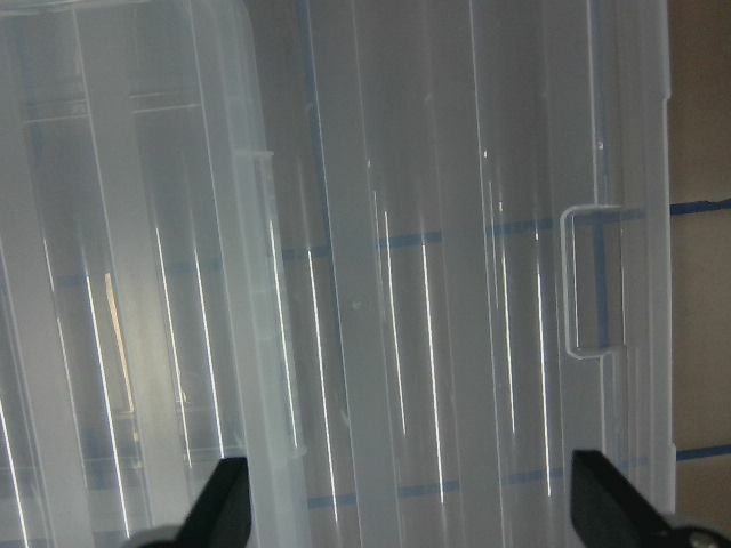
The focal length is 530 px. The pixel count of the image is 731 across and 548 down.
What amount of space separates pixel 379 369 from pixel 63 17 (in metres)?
0.405

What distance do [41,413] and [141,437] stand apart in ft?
0.302

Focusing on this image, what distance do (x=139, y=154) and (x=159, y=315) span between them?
141 mm

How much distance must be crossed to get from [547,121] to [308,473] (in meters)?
0.389

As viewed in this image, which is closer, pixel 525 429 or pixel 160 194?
pixel 160 194

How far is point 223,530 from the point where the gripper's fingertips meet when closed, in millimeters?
60

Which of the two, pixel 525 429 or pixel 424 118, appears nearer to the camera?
pixel 424 118

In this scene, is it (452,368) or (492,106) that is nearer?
(492,106)

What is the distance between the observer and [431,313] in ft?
1.601

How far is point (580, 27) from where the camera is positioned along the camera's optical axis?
45.8cm

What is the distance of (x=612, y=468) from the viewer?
0.132 meters

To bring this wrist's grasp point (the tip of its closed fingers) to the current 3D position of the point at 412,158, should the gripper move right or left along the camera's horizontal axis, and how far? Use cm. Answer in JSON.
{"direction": "right", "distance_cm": 2.8}

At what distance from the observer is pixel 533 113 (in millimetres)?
467

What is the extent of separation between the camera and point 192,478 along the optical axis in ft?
1.624

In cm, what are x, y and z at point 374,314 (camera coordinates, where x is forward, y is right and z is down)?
(48.7, 0.6, 3.7)

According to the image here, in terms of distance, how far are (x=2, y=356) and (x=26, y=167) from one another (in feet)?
0.563

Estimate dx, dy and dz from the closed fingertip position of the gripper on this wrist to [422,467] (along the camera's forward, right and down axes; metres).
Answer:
(0.347, 0.040, 0.127)

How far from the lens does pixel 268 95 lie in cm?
45.6

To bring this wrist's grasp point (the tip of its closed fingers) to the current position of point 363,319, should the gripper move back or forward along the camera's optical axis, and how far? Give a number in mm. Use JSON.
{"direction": "forward", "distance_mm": 327}

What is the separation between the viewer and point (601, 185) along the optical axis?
1.567 ft

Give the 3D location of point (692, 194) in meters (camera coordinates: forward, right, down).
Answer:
(0.481, 0.295, -0.072)

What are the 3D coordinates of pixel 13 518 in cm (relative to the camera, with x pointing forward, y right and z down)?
(49.6, -33.4, 23.1)

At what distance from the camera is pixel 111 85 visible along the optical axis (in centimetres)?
44.7

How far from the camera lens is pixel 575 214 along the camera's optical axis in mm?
480

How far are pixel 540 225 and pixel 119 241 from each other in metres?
0.374
